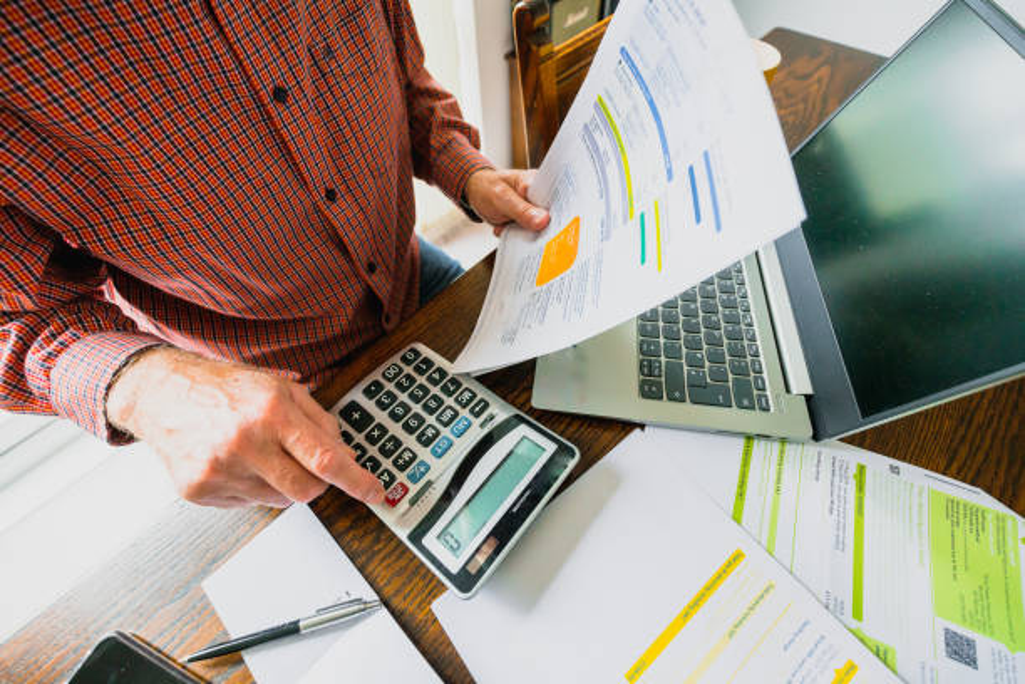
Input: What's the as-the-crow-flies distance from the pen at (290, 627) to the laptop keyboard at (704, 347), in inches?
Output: ~15.1 in
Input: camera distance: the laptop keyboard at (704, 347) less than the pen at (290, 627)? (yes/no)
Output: no
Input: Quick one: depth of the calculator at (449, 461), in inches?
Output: ~15.4 in
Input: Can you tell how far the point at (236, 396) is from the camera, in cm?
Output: ~36.3 cm
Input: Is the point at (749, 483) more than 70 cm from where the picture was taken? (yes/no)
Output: no
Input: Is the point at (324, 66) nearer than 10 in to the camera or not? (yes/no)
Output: no
